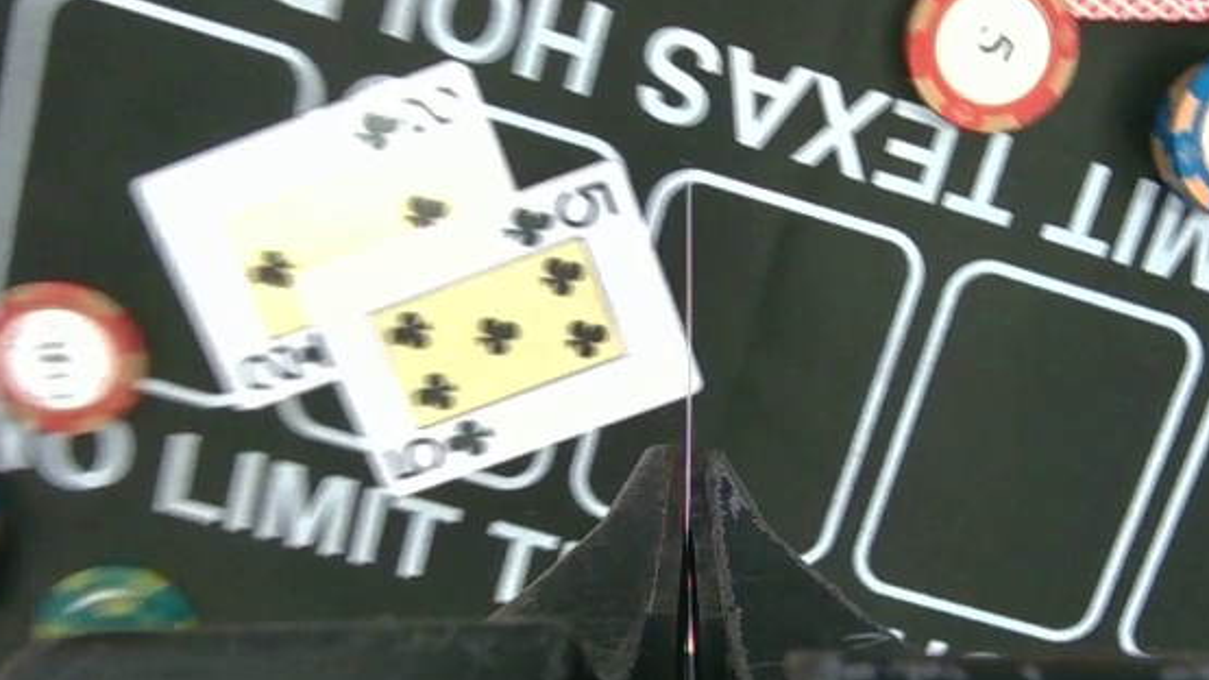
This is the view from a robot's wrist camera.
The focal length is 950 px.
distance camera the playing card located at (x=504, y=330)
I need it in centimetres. The camera is 24.3 centimetres from the playing card located at (x=504, y=330).
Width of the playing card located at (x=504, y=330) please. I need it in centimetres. The playing card located at (x=504, y=330): about 6.0 centimetres.
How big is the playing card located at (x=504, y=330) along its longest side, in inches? around 3.5 inches
